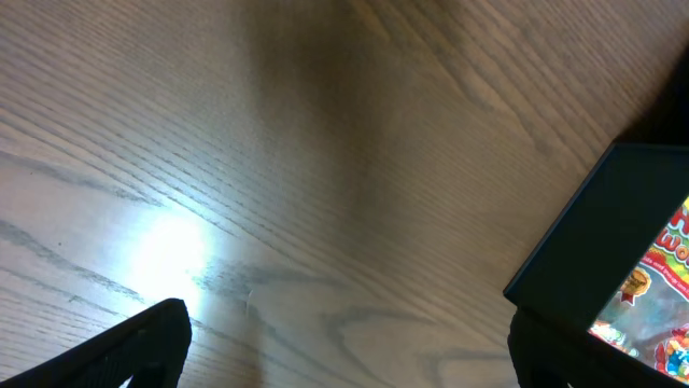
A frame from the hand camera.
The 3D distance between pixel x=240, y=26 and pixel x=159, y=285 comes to 7.4 in.
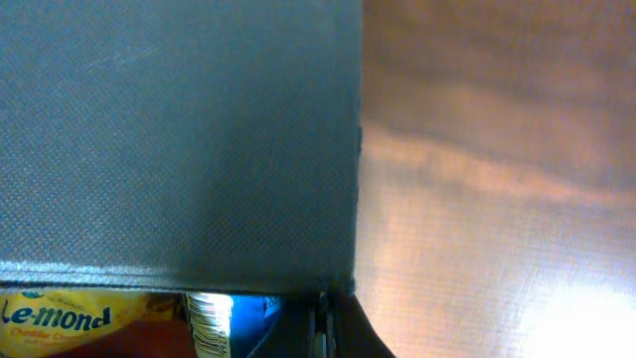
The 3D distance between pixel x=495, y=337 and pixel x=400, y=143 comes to 4.9 in.
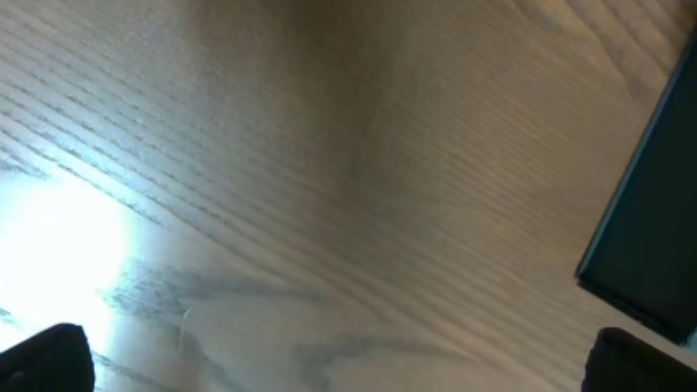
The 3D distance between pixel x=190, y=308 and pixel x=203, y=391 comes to 1.9 in.
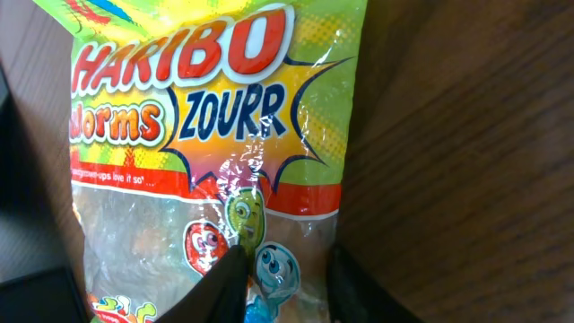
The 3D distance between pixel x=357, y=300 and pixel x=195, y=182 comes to 2.2 in.
